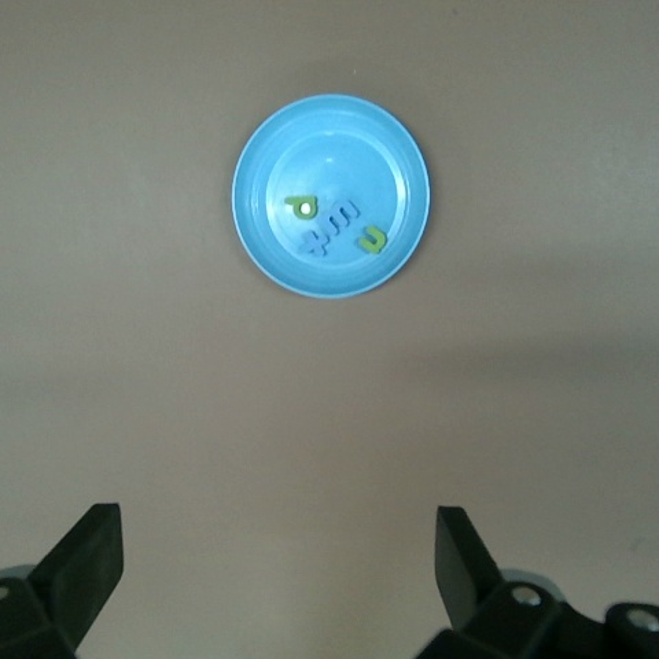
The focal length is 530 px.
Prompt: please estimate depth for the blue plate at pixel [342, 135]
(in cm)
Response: It's about 53.5 cm away.

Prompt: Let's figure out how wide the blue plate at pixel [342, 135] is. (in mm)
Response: That'd be about 200 mm.

